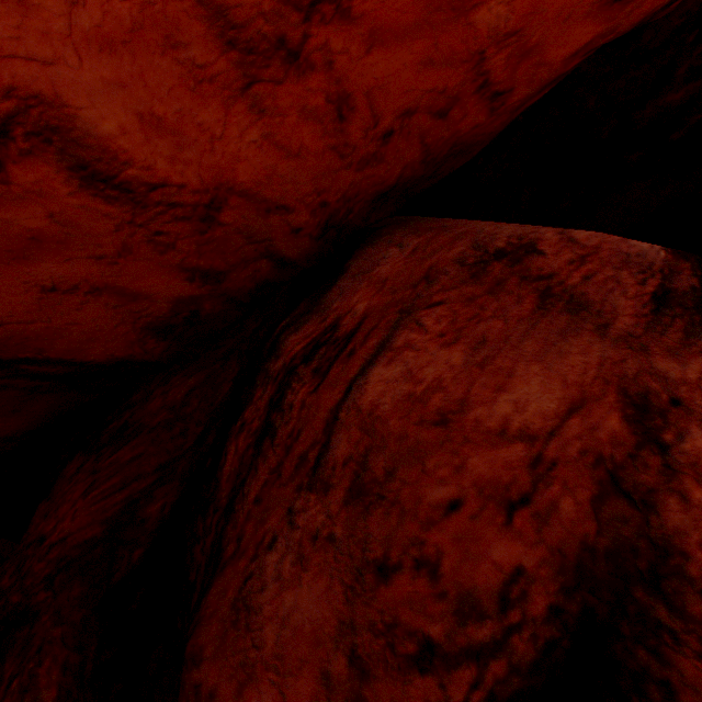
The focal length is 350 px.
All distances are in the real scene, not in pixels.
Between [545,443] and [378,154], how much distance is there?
2439 millimetres

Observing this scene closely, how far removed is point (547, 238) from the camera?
276 cm

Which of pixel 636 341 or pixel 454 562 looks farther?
pixel 636 341

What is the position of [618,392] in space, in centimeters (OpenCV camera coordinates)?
(129, 20, 170)

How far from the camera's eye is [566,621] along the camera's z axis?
136 centimetres

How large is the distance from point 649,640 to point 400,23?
3135 millimetres

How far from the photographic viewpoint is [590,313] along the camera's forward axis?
2.08 meters

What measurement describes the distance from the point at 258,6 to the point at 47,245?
1960 millimetres

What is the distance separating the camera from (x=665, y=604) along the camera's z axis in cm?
127

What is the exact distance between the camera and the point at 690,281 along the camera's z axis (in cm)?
221

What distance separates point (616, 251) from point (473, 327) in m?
1.33

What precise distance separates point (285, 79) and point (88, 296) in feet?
7.04

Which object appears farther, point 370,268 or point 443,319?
point 370,268

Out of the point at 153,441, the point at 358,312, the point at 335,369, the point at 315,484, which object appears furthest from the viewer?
the point at 153,441

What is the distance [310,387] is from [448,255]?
5.12 ft

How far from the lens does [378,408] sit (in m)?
1.90

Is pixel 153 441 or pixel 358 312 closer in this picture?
pixel 358 312

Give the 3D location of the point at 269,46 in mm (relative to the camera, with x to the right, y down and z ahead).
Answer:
(-444, -1655, 1908)

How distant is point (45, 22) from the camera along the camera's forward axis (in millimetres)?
1507

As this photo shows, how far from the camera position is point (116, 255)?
2.57 metres

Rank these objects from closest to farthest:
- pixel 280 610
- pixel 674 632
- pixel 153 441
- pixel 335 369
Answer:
pixel 674 632 < pixel 280 610 < pixel 335 369 < pixel 153 441

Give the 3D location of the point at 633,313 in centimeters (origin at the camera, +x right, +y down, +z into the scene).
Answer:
(164, -22, 204)

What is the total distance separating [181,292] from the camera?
3.02m
